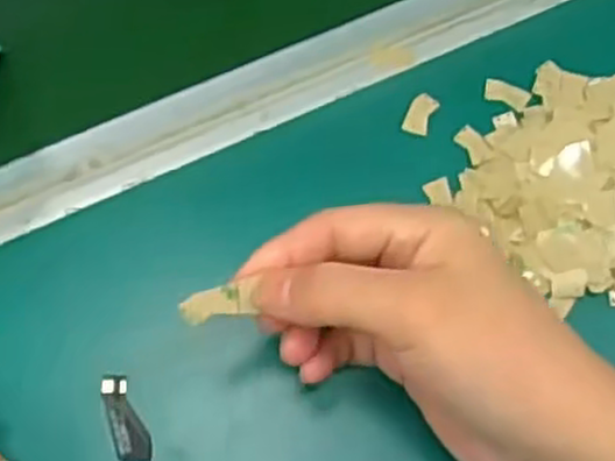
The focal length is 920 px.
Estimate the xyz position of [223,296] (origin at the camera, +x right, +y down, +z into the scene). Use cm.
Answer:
(-3.0, 2.3, 33.0)

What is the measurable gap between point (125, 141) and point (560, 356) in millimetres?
215

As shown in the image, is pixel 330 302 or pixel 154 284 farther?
pixel 154 284

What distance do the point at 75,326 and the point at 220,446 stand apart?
0.261 ft

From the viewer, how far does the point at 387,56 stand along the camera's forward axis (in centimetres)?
43.0

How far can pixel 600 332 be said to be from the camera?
400 millimetres

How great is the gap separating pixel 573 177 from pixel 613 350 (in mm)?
76

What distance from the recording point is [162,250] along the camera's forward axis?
16.02 inches

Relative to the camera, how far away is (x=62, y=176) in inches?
16.39

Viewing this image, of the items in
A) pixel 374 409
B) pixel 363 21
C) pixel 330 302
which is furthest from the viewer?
pixel 363 21

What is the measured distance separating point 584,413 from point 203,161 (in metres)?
0.201

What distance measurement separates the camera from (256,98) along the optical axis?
424 mm

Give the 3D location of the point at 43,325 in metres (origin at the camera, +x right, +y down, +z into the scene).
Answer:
(-0.111, 0.039, 0.395)

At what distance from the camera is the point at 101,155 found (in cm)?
41.7

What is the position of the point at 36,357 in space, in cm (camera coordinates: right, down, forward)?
(-11.2, 5.2, 39.1)

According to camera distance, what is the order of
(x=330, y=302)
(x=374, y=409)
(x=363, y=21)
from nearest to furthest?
(x=330, y=302) < (x=374, y=409) < (x=363, y=21)

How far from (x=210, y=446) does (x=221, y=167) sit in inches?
4.81

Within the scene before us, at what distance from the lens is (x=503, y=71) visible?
0.430 metres

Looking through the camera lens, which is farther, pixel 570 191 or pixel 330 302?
pixel 570 191

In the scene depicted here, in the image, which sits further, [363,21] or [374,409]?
[363,21]

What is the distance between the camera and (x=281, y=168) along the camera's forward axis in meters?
0.418

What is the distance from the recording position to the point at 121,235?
0.407m

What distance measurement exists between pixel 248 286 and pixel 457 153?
0.135 m
